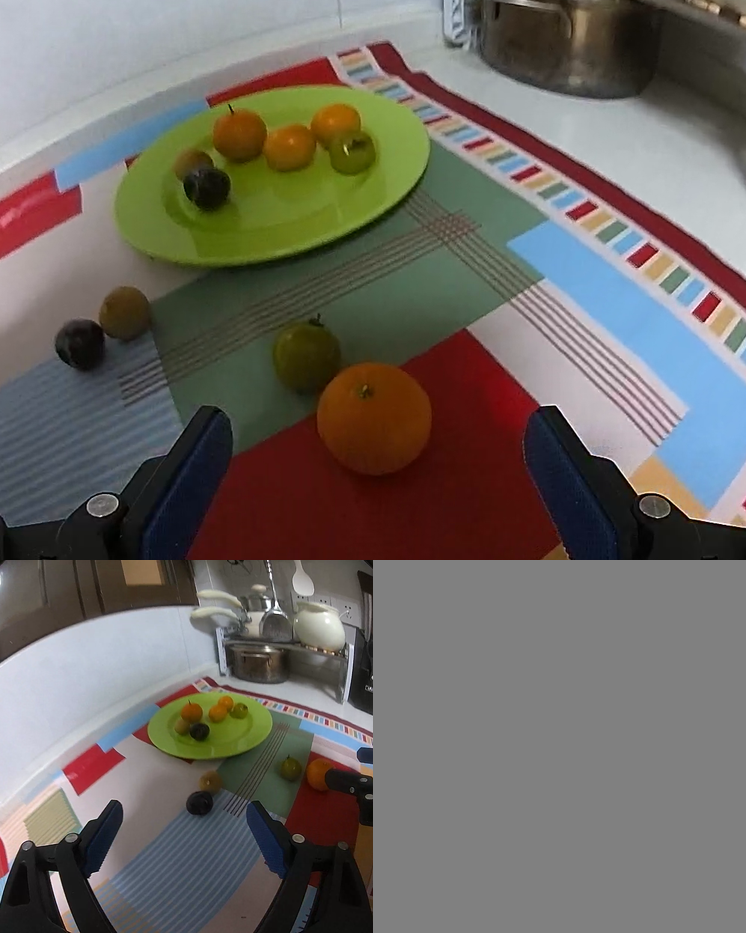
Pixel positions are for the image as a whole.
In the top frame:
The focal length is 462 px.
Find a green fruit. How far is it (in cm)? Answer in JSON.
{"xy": [306, 357], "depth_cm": 18.2}
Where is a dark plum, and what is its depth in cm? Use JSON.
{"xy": [80, 344], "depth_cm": 19.3}
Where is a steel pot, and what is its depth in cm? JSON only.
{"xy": [566, 39], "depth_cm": 34.6}
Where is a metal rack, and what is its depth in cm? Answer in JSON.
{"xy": [708, 16], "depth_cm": 22.1}
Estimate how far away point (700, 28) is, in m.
0.377
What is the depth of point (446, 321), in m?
0.215
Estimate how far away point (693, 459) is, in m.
0.151
